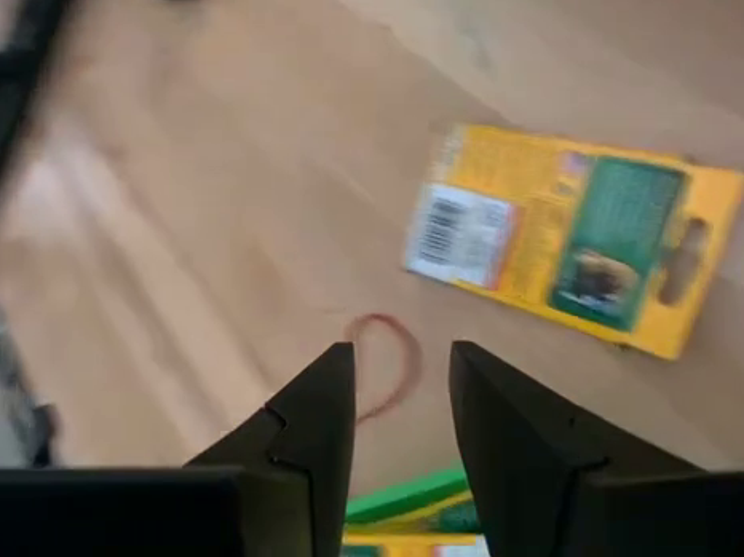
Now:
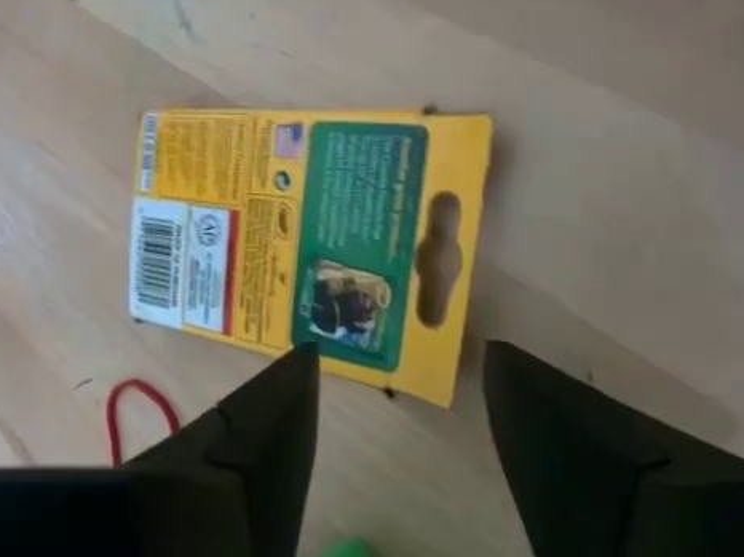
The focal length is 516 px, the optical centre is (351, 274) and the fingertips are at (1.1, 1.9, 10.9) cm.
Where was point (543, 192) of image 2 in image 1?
out of view
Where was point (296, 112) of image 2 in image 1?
[579, 144]
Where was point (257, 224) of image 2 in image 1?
[534, 216]
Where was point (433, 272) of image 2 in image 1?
[675, 269]
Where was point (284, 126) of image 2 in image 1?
[573, 153]
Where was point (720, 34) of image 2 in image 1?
out of view
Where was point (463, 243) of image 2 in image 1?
[708, 254]
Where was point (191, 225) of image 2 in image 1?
[477, 209]
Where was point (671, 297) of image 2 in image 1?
out of view
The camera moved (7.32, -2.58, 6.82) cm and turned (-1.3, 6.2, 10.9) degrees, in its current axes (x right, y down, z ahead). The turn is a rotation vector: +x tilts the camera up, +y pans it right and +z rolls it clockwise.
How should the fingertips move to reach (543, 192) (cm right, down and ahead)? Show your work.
Match in image 1: out of view, so can't triangulate
Depth by eye ≈ 12.2 cm
Right of the camera = (x − centre x) × depth ÷ focal length = (543 − 351) × 12.2 ÷ 516 = 4.5 cm
Down from the camera = (y − centre y) × depth ÷ focal length = (192 − 274) × 12.2 ÷ 516 = -1.9 cm
From the fingertips = (right, down, depth) − fingertips = (4.5, -1.9, 12.2) − (1.1, 1.9, 10.9) = (3.4, -3.8, 1.3) cm
Between the fingers? no
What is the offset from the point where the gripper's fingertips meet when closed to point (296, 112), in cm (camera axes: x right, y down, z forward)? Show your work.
Match in image 1: (579, 144)
Lens distortion: small
Corrected for the turn = (579, 144) rotated by (1.3, -6.2, -10.9) degrees = (488, 102)
Shift in x = 488 − 296 = 192 px
Pixels from centre = 488 − 351 = 137 px
Depth = (focal length × move right − pixels from centre × move ahead) ÷ shift = (516 × 7.32 − 137 × 6.82) ÷ 192 = (3777.12 − 934.34) ÷ 192 = 2842.78 ÷ 192 = 14.8 cm
Right of the camera = (x − centre x) × depth ÷ focal length = (296 − 351) × 14.8 ÷ 516 = -1.6 cm
Down from the camera = (y − centre y) × depth ÷ focal length = (112 − 274) × 14.8 ÷ 516 = -4.6 cm
From the fingertips = (right, down, depth) − fingertips = (-1.6, -4.6, 14.8) − (1.1, 1.9, 10.9) = (-2.7, -6.5, 3.9) cm
Between the fingers? no
